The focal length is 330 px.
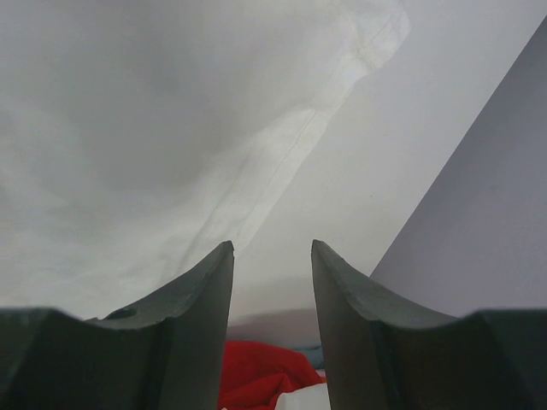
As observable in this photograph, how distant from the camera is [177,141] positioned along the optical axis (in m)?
0.165

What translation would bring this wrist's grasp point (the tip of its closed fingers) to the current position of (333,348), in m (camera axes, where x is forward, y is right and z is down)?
(-0.051, 0.019, 0.024)

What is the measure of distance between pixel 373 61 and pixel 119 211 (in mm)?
173

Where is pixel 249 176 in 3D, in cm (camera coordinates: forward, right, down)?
(20.0, -1.5, -2.0)

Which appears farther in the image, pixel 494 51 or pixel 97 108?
pixel 494 51

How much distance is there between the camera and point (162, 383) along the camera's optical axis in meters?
0.063

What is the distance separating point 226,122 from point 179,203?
0.168 feet

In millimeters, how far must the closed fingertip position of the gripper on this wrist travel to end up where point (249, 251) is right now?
88

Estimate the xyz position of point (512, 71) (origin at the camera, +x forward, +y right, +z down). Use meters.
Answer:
(0.342, 0.247, -0.144)

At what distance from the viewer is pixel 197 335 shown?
0.279 ft

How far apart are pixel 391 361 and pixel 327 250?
7.5 cm

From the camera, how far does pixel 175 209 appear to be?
18.5cm

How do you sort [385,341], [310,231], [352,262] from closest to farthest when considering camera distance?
[385,341]
[310,231]
[352,262]

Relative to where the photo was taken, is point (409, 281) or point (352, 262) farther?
point (409, 281)

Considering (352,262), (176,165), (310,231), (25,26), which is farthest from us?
(352,262)

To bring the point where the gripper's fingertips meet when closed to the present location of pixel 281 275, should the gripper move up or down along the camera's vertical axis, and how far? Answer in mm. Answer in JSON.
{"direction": "down", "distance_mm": 36}

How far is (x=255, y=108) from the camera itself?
18.0 centimetres

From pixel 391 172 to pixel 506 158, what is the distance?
5.91 inches

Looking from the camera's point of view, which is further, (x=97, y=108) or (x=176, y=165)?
(x=176, y=165)

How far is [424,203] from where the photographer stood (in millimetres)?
385

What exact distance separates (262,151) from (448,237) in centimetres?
26.3

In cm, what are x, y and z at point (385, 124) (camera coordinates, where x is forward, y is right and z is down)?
(24.2, 8.1, -6.2)

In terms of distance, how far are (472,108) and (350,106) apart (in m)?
0.149

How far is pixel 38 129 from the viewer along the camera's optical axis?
0.435ft

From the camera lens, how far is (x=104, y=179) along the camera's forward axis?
6.14 inches

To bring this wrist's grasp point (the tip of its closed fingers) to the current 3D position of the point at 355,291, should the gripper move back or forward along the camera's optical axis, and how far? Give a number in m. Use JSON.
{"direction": "back", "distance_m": 0.062}

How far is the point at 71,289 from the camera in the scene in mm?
176
